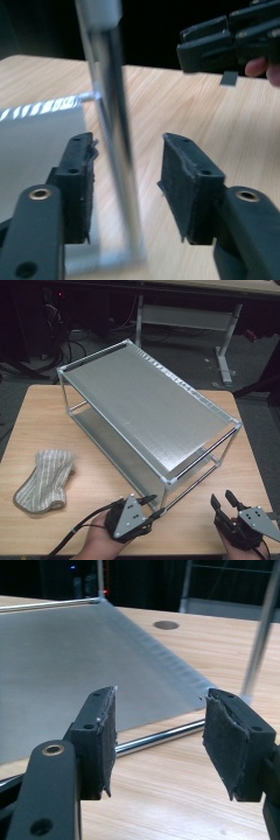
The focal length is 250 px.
**Which sits further from the lens, pixel (258, 87) or pixel (55, 77)? Reply in plain English.**
Farther: pixel (55, 77)

**Which sits further from the lens, pixel (271, 182) or pixel (238, 145)? Reply in plain English.**
Farther: pixel (238, 145)

**Which sits further from the lens, pixel (99, 165) or pixel (230, 118)? Reply in plain English.**
Farther: pixel (230, 118)

**Camera-to-pixel (22, 209) range? Reply in plain English.**
I'd estimate 6.1 cm.

